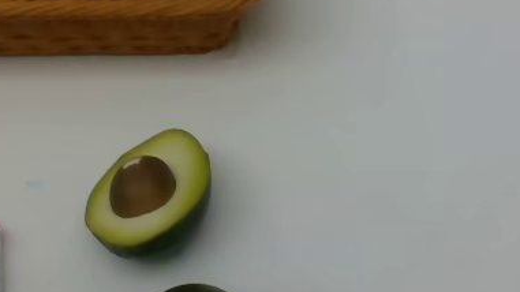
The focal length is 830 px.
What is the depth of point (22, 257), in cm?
45.4
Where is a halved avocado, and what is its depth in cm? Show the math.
Pixel: (149, 201)
Endpoints: (105, 246), (203, 148)
Span in pixels = √((203 - 105)² + (246 - 148)²) = 139 px
Real span ≈ 7.5 cm
Depth = focal length × real span / span in pixels = 830 × 7.5 / 139 = 44.8 cm
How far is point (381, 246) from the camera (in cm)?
46.1
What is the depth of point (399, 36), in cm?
57.4
